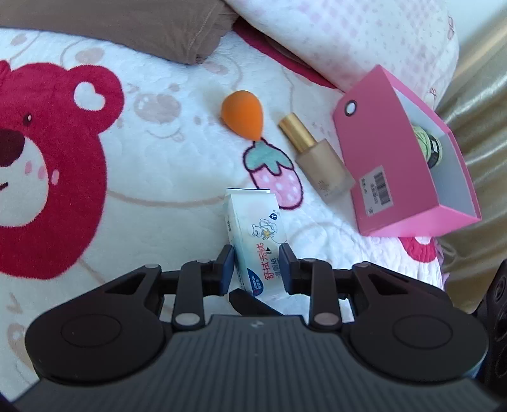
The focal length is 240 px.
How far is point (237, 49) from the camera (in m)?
0.282
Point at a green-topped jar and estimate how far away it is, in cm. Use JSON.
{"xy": [426, 144], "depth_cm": 32.5}
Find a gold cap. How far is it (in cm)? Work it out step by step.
Location: (297, 132)
Edge pixels: (284, 117), (308, 148)
Size in the image = √((308 − 284)² + (148 − 117)²) = 39 px
Physical size ≈ 4.4 cm
Depth = focal length × physical size ÷ size in the image = 240 × 4.4 ÷ 39 = 27.1 cm
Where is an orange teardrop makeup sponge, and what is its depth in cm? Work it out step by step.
Location: (243, 113)
Edge pixels: (239, 136), (246, 90)
Size in the image = √((246 − 239)² + (136 − 90)²) = 47 px
Physical size ≈ 4.5 cm
Depth = focal length × physical size ÷ size in the image = 240 × 4.5 ÷ 47 = 23.0 cm
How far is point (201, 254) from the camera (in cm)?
17.4
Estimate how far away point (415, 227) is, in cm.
25.3
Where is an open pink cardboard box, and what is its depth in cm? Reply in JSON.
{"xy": [393, 165], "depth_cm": 22.5}
